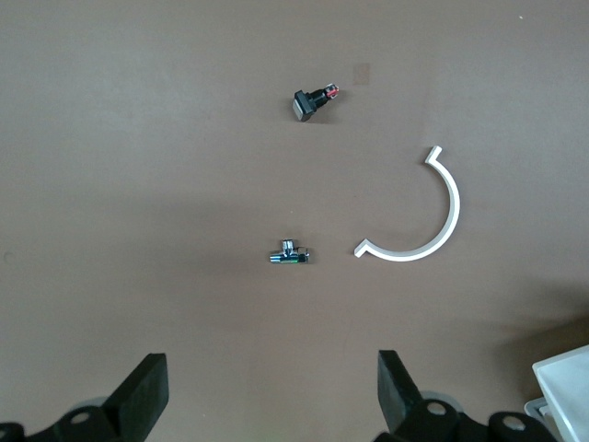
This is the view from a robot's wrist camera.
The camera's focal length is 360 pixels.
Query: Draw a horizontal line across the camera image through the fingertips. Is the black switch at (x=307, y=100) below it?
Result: No.
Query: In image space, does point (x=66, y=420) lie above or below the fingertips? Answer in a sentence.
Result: Point (x=66, y=420) appears below the fingertips in the photo.
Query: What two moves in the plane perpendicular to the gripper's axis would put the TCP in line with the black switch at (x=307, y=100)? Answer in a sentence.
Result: Shift 2.4 cm right and 20.0 cm up.
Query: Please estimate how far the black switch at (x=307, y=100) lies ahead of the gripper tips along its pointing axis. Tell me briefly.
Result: The black switch at (x=307, y=100): 33.1 cm.
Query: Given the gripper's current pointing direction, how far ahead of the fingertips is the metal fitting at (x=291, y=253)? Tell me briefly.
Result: 38.6 cm.
